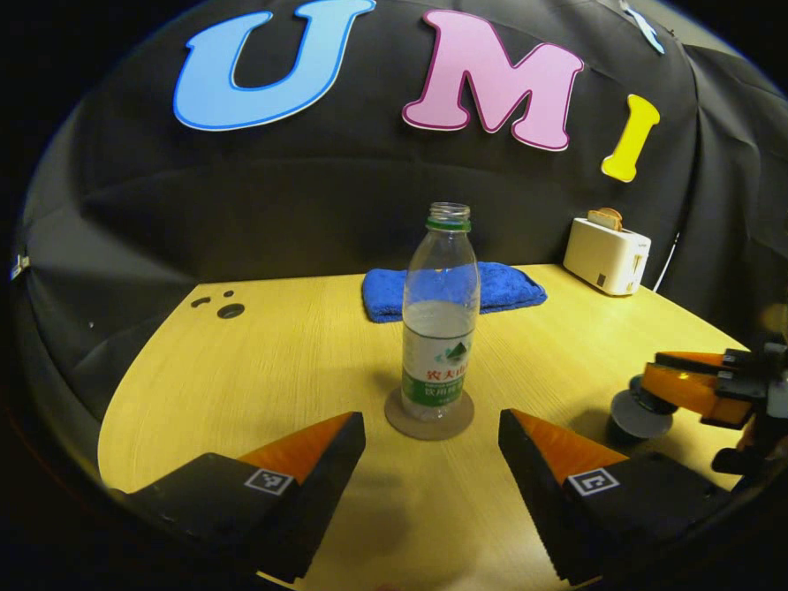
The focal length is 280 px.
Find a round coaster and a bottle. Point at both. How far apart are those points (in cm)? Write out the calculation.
Round coaster: at (439, 429), depth ≈ 25.7 cm
Bottle: at (443, 279), depth ≈ 20.3 cm
Gap across the image ≈ 17.3 cm
Depth gap = 25.7 − 20.3 = 5.4 cm
Straight-line distance = √(gap across the image² + depth gap²) = √(17.3² + 5.4²) = 18.1 cm
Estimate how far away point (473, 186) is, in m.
0.518
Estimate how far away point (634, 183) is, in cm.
59.4
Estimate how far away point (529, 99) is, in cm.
41.1
